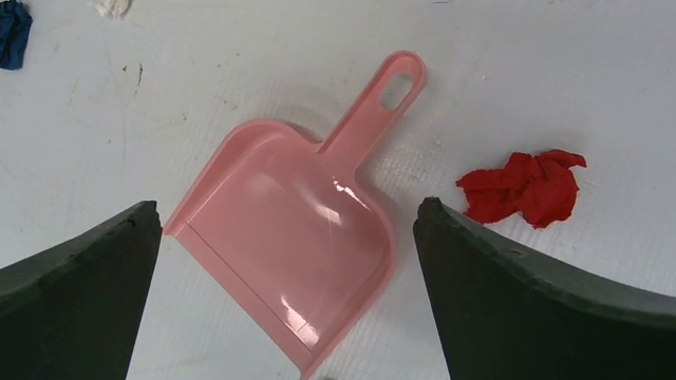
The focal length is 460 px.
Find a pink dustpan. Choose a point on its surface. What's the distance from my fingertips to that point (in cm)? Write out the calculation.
Where the fingertips would meet: at (284, 207), depth ≈ 14.9 cm
Pink dustpan: at (279, 222), depth ≈ 31.3 cm
Forward = object depth − fingertip depth = 31.3 − 14.9 = 16.4 cm
Right of the fingertips ≈ -0.5 cm
Down from the fingertips ≈ 3.0 cm
Straight-line distance = √(forward² + right² + down²) = √(16.4² + (-0.5)² + 3.0²) = 16.7 cm
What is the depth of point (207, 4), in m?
0.348
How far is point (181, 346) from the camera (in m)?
0.333
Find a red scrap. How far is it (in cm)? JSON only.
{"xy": [531, 187], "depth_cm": 24.1}
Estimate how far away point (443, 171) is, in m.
0.282
